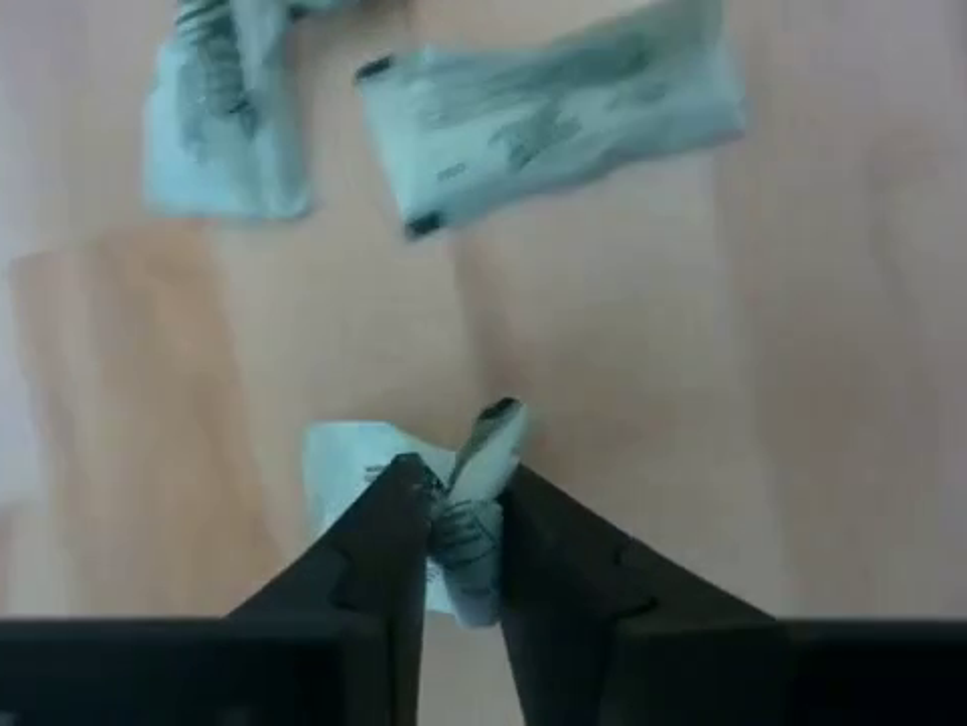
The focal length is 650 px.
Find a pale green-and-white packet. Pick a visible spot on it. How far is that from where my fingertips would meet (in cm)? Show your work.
Where the fingertips would meet: pixel (457, 483), depth ≈ 11.0 cm
Pale green-and-white packet: pixel (508, 124), depth ≈ 11.3 cm
Forward = object depth - fingertip depth = 11.3 - 11.0 = 0.3 cm
Right of the fingertips ≈ 0.9 cm
Down from the fingertips ≈ -6.2 cm
Total distance = √(forward² + right² + down²) = √(0.3² + 0.9² + (-6.2)²) = 6.3 cm
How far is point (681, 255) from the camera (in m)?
0.11
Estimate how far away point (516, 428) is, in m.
0.11
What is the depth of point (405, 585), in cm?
6.8
